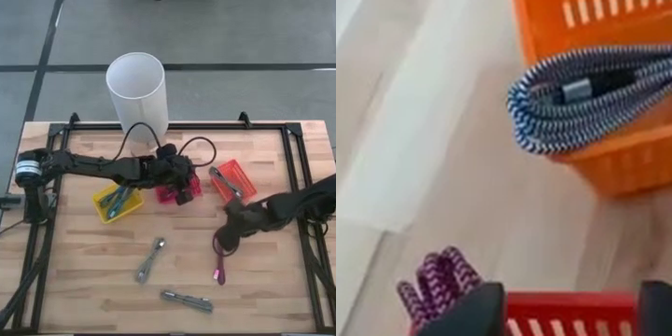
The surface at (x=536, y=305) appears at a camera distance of 185 mm.
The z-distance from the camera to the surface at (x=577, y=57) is 209 mm.
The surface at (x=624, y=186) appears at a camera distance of 246 mm.
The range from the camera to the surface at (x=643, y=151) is 216 mm.
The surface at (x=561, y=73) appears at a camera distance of 209 mm.
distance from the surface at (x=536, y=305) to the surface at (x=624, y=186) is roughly 79 mm
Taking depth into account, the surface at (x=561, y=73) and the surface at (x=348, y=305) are 134 mm apart.
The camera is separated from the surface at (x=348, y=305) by 264 mm.
